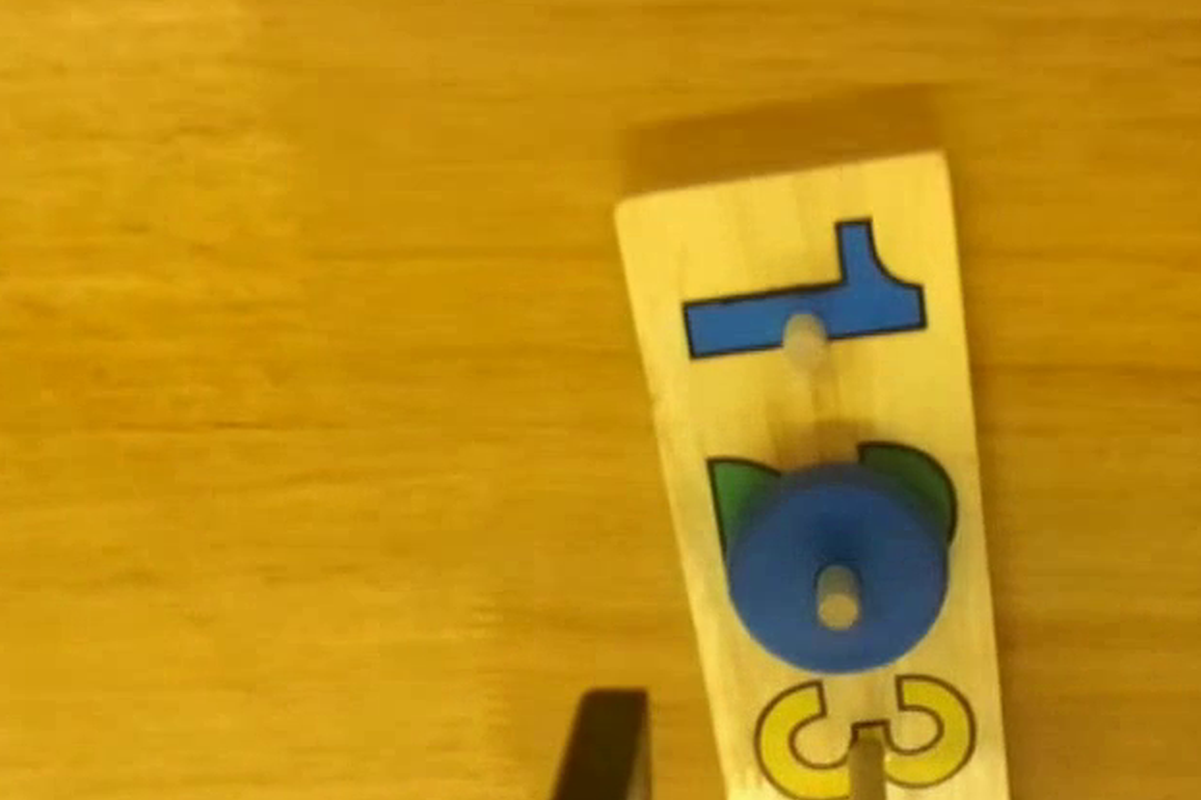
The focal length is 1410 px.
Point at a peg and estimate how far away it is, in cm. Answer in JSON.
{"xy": [839, 602], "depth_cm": 23.8}
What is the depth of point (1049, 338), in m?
0.242
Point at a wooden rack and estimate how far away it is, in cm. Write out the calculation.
Location: (907, 386)
Opposite edges: (696, 638), (992, 596)
Apparent span = √((992 − 696)² + (638 − 596)²) = 299 px
Physical span ≈ 5.5 cm
Depth = focal length × physical span ÷ apparent span = 1410 × 5.5 ÷ 299 = 25.9 cm
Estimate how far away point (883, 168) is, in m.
0.224
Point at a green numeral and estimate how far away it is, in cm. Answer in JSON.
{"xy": [739, 494], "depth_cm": 24.9}
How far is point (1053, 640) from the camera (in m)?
0.267
